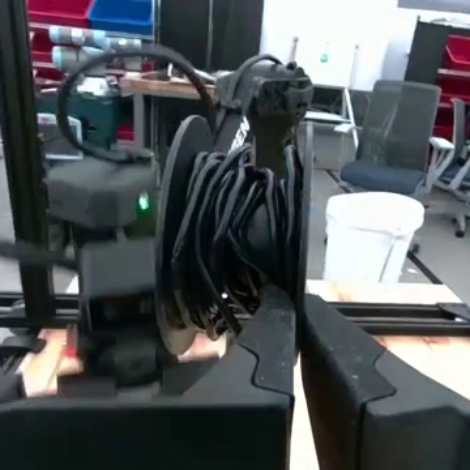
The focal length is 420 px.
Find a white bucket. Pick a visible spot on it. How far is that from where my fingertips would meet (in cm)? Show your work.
Where the fingertips would meet: at (297, 308), depth ≈ 10.9 cm
White bucket: at (375, 219), depth ≈ 177.0 cm
Ahead = object depth - fingertip depth = 177.0 - 10.9 = 166.1 cm
Right of the fingertips ≈ 48.7 cm
Down from the fingertips ≈ -8.9 cm
Total distance = sqrt(ahead^2 + right^2 + down^2) = sqrt(166.1^2 + 48.7^2 + (-8.9)^2) = 173.3 cm
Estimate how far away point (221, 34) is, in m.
3.593
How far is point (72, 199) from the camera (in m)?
0.267
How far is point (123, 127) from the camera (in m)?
2.428
